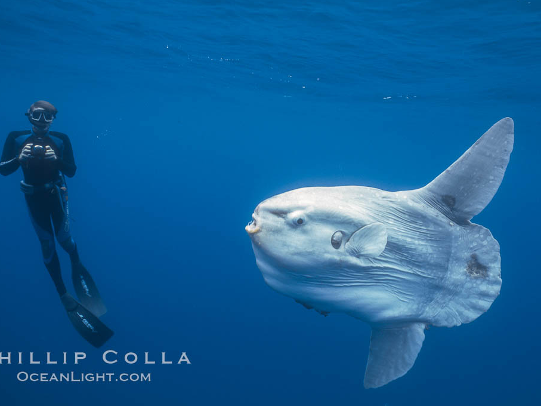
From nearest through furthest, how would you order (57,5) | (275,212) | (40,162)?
(275,212) → (40,162) → (57,5)

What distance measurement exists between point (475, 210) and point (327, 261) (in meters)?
1.41

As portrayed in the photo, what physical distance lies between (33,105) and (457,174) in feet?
15.8

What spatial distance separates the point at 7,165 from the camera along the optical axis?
434 cm

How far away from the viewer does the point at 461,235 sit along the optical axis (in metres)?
2.75

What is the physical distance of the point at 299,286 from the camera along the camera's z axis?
2343mm

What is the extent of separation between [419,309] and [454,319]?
31 centimetres

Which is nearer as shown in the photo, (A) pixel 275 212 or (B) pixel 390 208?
(A) pixel 275 212

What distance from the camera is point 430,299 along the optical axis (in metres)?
2.76

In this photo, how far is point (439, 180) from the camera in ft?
9.08

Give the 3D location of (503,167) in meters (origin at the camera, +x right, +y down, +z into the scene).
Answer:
(1.76, -0.27, 2.69)

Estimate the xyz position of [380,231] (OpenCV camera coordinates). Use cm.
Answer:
(68, 18, 220)

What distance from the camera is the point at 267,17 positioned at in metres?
9.99

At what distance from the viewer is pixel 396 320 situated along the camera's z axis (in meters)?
2.72

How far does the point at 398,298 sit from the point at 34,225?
4876 mm

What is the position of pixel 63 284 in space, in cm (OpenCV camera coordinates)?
(-307, 121, 520)

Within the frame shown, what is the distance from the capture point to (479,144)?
8.73ft

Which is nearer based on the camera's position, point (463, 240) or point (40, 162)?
point (463, 240)

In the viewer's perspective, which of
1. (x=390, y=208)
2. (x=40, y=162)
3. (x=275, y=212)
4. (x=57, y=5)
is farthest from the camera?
(x=57, y=5)

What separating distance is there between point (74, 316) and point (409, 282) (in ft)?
14.8

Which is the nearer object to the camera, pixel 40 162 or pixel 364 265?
pixel 364 265

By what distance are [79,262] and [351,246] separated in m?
4.79

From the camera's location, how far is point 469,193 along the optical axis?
276 centimetres
